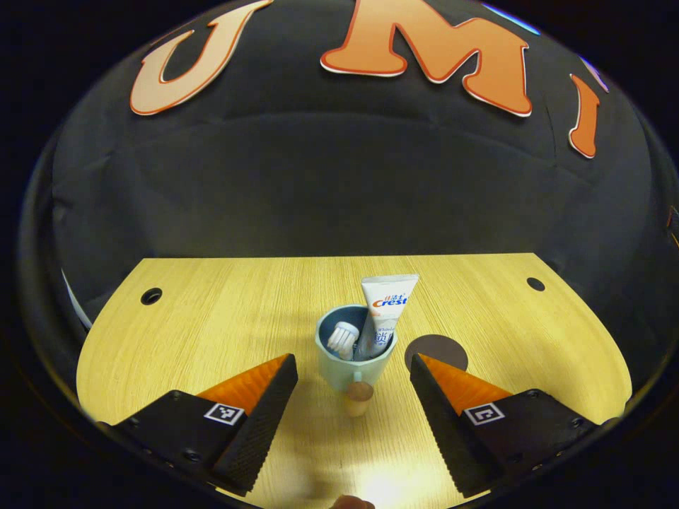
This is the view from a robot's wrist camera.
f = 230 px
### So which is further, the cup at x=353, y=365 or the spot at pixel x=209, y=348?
spot at pixel x=209, y=348

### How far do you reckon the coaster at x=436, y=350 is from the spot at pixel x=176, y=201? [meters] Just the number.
0.548

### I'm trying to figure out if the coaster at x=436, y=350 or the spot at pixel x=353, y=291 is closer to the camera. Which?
coaster at x=436, y=350

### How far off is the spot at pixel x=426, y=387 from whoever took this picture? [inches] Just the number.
4.0

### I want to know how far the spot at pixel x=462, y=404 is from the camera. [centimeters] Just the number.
7.1

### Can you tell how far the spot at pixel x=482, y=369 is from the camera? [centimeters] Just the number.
25.2

